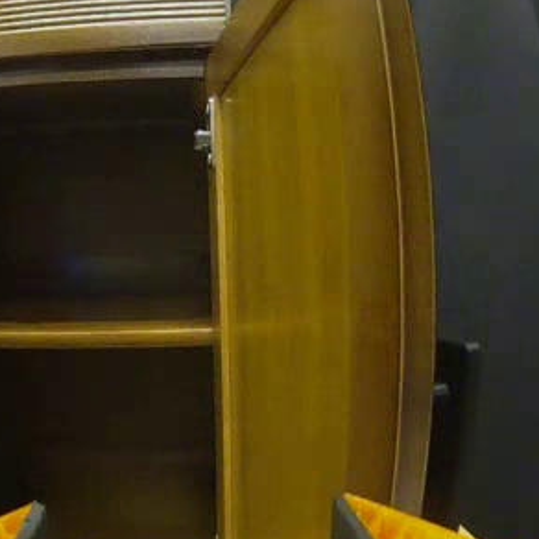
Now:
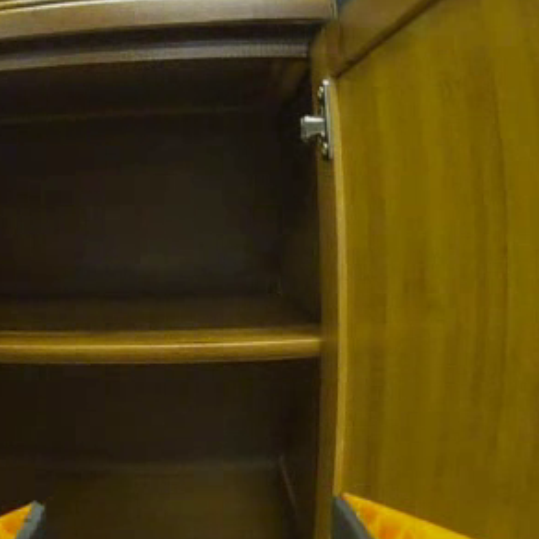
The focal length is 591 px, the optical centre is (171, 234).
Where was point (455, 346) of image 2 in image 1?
[284, 328]
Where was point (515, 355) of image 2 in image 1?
[312, 334]
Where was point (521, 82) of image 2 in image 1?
[310, 102]
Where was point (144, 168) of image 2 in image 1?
[89, 176]
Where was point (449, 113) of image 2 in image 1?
[277, 129]
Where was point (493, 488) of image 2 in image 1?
[308, 452]
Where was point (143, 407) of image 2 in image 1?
[90, 399]
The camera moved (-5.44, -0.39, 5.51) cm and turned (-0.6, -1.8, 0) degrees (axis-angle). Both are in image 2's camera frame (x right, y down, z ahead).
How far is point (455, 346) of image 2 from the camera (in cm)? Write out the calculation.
In image 1: (284, 328)
Lens distortion: too large to triangulate
Depth ≈ 22.1 cm
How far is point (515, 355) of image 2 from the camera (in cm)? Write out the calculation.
In image 1: (312, 334)
Lens distortion: too large to triangulate
Depth ≈ 17.5 cm
